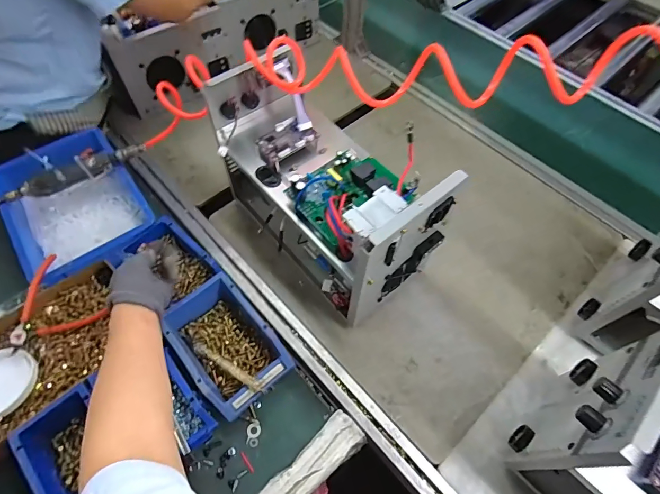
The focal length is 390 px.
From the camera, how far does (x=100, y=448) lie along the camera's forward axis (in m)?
0.306

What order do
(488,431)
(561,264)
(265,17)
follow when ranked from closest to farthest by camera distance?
(488,431), (561,264), (265,17)

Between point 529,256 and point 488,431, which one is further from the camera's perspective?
point 529,256

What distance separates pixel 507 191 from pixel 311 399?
58.8 cm

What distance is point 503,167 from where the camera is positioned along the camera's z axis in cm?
84.7

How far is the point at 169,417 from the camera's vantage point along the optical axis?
1.178 feet

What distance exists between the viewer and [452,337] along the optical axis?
66.5 centimetres

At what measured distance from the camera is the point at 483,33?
42.77 inches

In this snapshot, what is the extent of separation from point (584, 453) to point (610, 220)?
58.2 centimetres

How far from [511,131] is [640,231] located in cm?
36.9

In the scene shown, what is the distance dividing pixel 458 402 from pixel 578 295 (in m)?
0.301

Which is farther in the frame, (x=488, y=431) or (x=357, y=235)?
(x=488, y=431)

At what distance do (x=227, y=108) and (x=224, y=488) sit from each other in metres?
0.554

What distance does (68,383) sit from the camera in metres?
0.552

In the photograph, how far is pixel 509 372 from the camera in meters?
0.641

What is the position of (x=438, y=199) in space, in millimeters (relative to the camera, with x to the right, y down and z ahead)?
(133, -59, 476)

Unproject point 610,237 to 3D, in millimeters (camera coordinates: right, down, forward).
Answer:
(555, -19, 768)

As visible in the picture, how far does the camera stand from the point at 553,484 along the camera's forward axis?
0.548 metres

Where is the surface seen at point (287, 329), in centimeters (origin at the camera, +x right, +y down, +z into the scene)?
(-7.3, 14.2, 66.9)

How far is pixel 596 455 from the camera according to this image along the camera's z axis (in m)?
0.371

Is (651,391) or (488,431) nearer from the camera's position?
(651,391)

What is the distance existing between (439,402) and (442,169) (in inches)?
18.98

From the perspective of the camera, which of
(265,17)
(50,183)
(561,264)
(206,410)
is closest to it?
(206,410)
